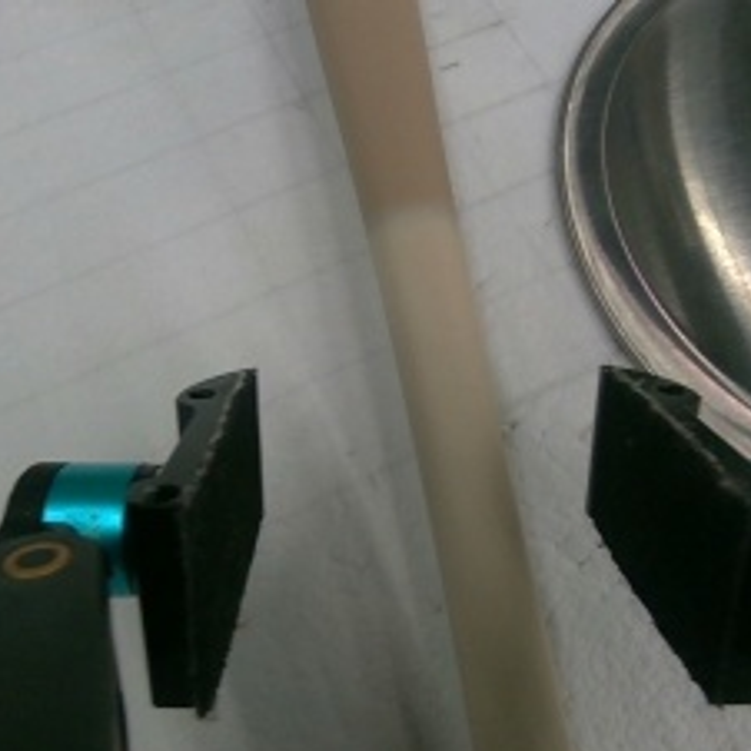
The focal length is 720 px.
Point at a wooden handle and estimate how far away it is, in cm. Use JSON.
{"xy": [370, 34], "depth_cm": 15.2}
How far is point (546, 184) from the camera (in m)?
0.143
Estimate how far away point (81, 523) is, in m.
0.076
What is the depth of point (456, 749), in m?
0.108
